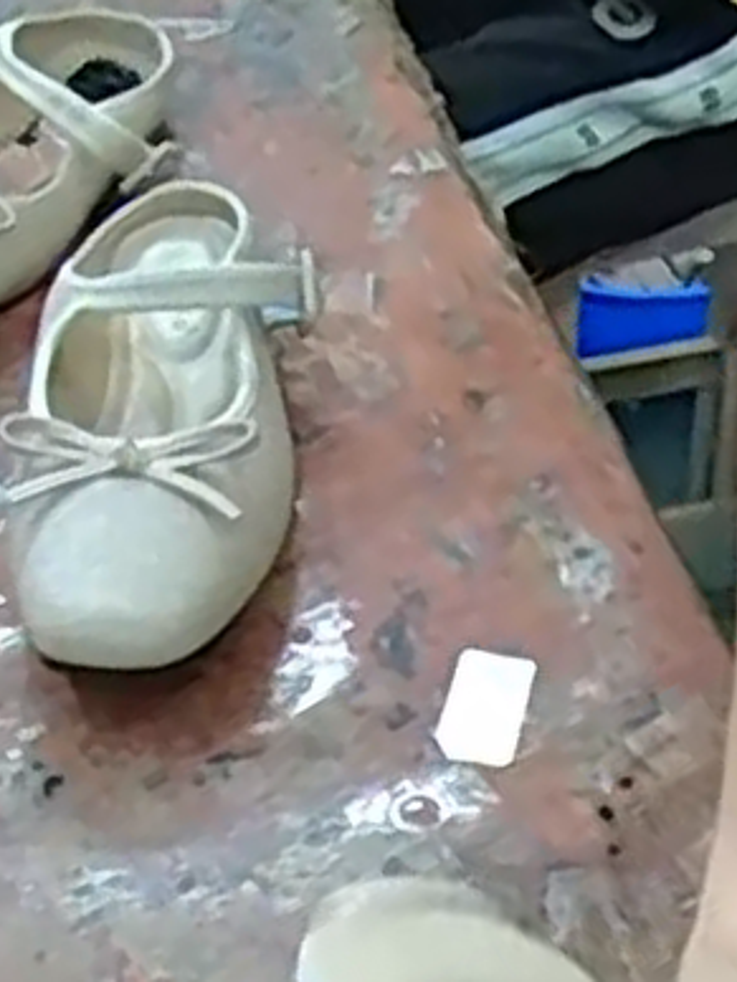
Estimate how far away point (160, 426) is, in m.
0.49
